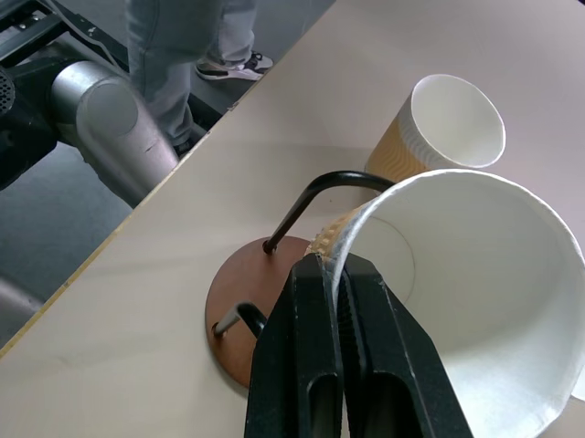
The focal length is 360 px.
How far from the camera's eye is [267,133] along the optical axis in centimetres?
29.1

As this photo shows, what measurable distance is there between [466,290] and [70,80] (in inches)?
15.55

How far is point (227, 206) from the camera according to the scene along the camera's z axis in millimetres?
261

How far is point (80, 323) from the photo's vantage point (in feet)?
0.70

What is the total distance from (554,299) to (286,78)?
269 millimetres

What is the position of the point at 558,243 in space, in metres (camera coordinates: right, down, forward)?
(0.073, 0.007, 0.096)

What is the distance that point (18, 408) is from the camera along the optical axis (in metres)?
0.19

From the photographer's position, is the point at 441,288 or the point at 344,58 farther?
the point at 344,58

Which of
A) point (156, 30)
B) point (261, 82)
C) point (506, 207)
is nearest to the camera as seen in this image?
point (506, 207)

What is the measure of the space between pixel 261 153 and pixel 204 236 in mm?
81

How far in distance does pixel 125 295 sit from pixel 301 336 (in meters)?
0.19

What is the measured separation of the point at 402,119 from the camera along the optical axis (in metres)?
0.23

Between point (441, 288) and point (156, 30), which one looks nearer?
point (441, 288)

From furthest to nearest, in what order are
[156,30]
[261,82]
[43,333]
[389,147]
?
[156,30], [261,82], [389,147], [43,333]

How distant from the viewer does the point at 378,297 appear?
7.1cm

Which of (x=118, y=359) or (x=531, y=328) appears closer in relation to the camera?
(x=531, y=328)

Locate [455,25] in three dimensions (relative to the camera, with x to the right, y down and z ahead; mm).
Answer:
(192, -222, 410)

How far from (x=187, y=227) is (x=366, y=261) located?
0.19 m

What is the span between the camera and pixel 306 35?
1.115ft

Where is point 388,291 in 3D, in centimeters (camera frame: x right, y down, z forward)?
(2.0, 1.5, 7.3)

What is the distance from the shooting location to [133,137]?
1.334 ft

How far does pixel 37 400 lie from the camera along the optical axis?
19.5cm

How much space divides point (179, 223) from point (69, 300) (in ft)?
0.26
